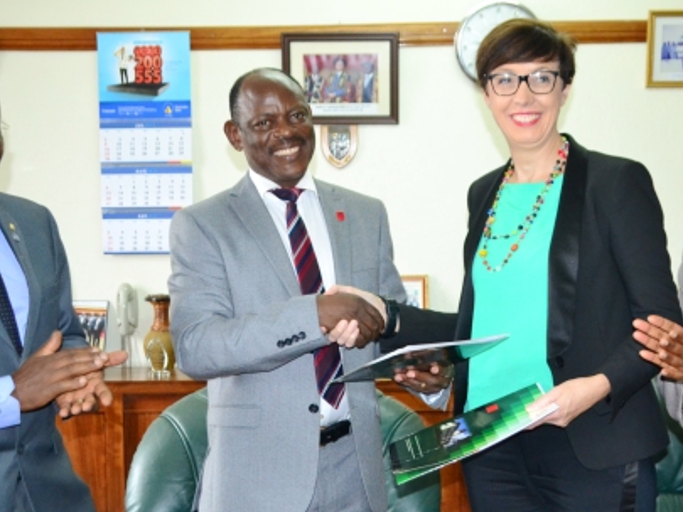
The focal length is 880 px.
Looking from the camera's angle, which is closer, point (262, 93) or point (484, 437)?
point (484, 437)

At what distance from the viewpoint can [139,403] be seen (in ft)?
12.4

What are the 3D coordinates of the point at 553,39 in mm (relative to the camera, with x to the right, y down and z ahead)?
(449, -458, 1847)

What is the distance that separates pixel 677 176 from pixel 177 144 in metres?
2.33

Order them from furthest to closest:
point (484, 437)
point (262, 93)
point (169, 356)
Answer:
point (169, 356) > point (262, 93) > point (484, 437)

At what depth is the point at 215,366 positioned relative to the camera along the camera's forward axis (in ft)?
6.01

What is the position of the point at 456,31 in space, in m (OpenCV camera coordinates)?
(0.53, -1.03, 4.02)

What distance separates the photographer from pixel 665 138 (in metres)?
4.02

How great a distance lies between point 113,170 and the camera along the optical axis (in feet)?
13.7

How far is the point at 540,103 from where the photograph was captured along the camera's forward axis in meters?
1.84

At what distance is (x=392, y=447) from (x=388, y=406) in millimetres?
1152

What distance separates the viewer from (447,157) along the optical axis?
4.13 metres

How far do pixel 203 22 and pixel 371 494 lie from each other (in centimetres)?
282

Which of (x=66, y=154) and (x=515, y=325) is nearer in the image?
(x=515, y=325)

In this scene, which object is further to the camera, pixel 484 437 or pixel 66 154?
pixel 66 154

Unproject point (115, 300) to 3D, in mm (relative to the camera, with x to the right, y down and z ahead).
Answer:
(-1084, 216, 4273)

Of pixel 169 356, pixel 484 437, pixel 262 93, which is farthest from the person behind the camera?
pixel 169 356

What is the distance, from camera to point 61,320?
197 centimetres

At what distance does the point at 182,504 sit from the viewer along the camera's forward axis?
9.32 ft

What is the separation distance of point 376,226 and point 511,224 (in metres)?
0.35

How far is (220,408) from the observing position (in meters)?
1.94

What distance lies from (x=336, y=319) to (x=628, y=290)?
0.59 metres

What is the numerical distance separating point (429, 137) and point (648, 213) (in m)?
2.44
